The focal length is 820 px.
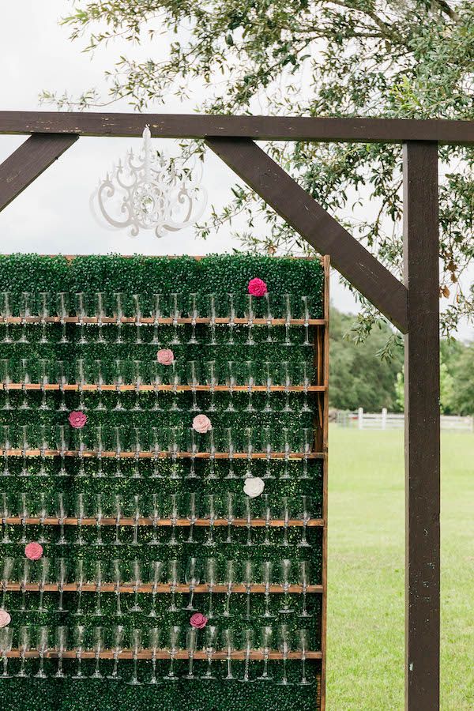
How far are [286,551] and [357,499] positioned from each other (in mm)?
11627

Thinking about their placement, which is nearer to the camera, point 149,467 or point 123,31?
point 149,467

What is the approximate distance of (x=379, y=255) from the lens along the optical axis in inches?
248

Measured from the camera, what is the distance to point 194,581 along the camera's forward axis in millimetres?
4086

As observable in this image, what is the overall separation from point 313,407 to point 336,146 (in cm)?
280

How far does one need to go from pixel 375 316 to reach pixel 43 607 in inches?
135

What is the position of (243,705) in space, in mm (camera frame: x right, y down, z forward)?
(34, 1746, 4086)

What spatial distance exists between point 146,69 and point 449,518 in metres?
9.24

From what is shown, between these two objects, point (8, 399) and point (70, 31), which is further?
point (70, 31)

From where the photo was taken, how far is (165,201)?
146 inches

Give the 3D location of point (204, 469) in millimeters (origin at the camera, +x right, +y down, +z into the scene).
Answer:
(-167, 582, 4172)

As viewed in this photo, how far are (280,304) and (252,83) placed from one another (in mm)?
3121

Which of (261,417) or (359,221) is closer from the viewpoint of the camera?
(261,417)

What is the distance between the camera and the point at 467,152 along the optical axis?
608 cm

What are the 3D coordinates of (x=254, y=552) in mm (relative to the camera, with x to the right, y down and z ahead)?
(90, 1000, 4152)

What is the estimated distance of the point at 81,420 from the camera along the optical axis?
411 cm

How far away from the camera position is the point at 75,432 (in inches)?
163

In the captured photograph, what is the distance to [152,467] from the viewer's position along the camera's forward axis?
4.17m

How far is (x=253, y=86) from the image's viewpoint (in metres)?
6.66

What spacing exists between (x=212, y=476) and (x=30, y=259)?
144cm

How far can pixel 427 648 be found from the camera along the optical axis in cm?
379
